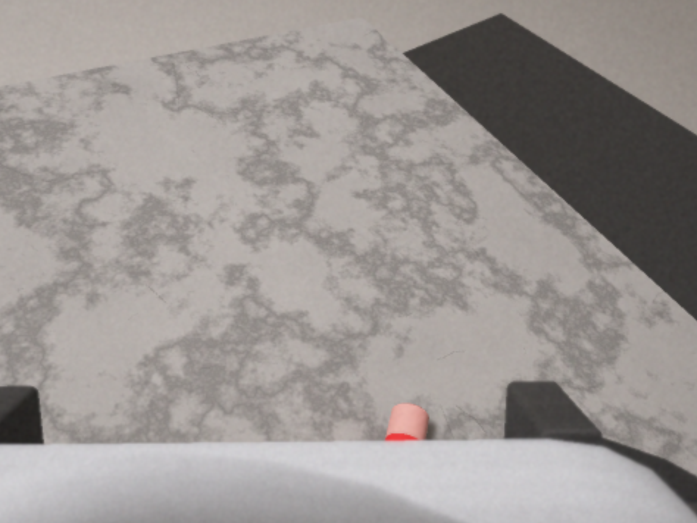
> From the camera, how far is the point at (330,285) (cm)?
About 31.0 centimetres from the camera.
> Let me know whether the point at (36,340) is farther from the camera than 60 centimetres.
no
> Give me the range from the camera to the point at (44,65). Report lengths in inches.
Somewhere near 53.7 inches.
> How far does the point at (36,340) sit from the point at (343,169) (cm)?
Straight line: 18.7 centimetres.
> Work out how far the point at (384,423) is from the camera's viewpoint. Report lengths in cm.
26.8 centimetres, roughly.
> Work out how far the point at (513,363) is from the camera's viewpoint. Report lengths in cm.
Estimated at 30.2 centimetres.
